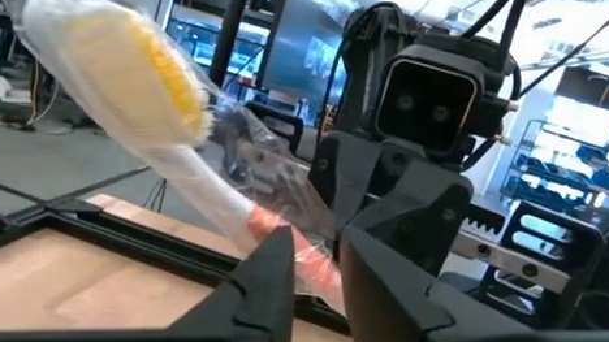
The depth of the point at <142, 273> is 21.1 in.
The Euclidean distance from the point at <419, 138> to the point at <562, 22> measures 190.8 in.
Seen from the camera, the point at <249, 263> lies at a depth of 3.2 in.
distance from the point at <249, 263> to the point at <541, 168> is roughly 203.3 in
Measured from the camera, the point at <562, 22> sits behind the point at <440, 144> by 156.0 in.
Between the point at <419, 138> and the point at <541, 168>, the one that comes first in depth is the point at <419, 138>.
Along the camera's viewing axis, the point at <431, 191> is 7.3 in out.
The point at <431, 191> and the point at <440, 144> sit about 1.9 in from each other.
